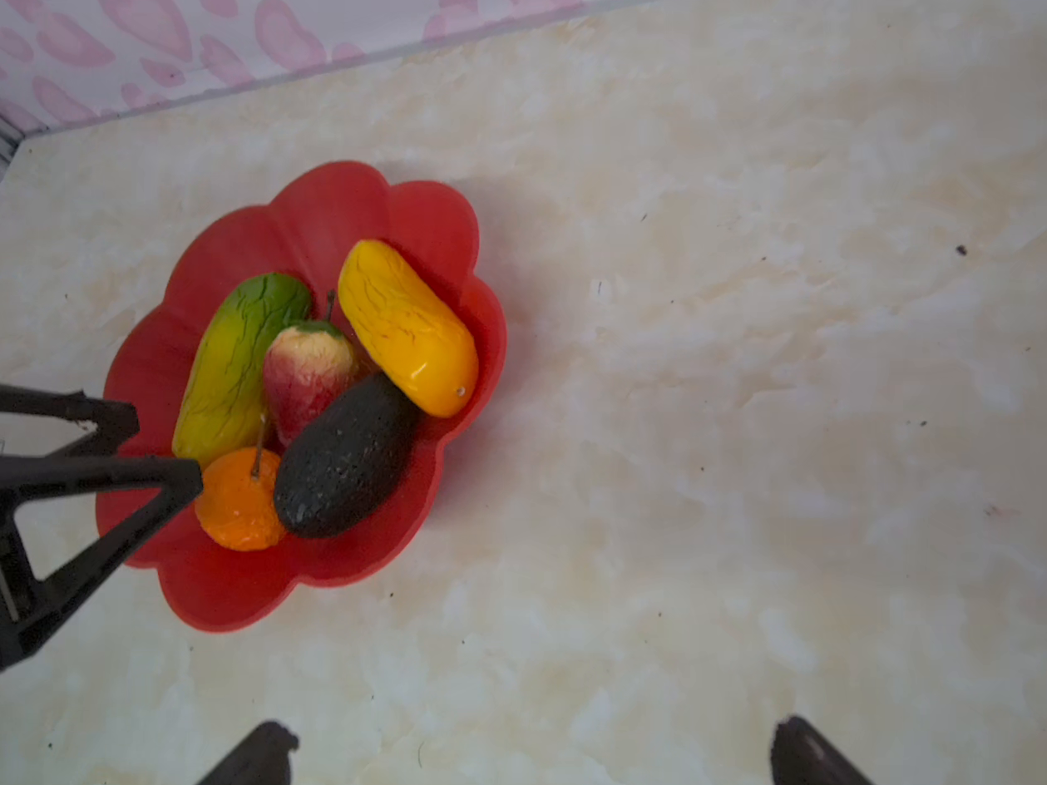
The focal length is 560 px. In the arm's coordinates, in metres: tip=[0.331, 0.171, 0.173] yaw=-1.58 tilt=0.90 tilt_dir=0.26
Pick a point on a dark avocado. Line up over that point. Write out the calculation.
Dark avocado: at (344, 461)
Spot straight below the gripper: (641, 706)
Offset right in the picture ≈ -0.129 m
Offset up in the picture ≈ 0.103 m
Picture right, in the arm's axes = (cos(yaw), sin(yaw)) = (cos(-1.58), sin(-1.58)) = (-0.009, -1.000)
Picture up, in the arm's axes = (-sin(yaw), cos(yaw)) = (1.000, -0.009)
Move = offset right × picture right + offset up × picture up = -0.129 × (-0.009, -1.000) + 0.103 × (1.000, -0.009) = (0.104, 0.128) m
New position = tip + move = (0.331, 0.171) + (0.104, 0.128) = (0.435, 0.299) m
Length of the move = √(0.104² + 0.128²) = 0.165 m
Lined up before the move (within 0.02 m)? 0.165 ≥ 0.02, so no
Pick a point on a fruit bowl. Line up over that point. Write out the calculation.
Fruit bowl: at (294, 235)
Spot straight below the gripper: (641, 706)
Offset right in the picture ≈ -0.194 m
Offset up in the picture ≈ 0.257 m
Picture right, in the arm's axes = (cos(yaw), sin(yaw)) = (cos(-1.58), sin(-1.58)) = (-0.009, -1.000)
Picture up, in the arm's axes = (-sin(yaw), cos(yaw)) = (1.000, -0.009)
Move = offset right × picture right + offset up × picture up = -0.194 × (-0.009, -1.000) + 0.257 × (1.000, -0.009) = (0.259, 0.192) m
New position = tip + move = (0.331, 0.171) + (0.259, 0.192) = (0.590, 0.363) m
Length of the move = √(0.259² + 0.192²) = 0.322 m
Lined up before the move (within 0.02 m)? 0.322 ≥ 0.02, so no
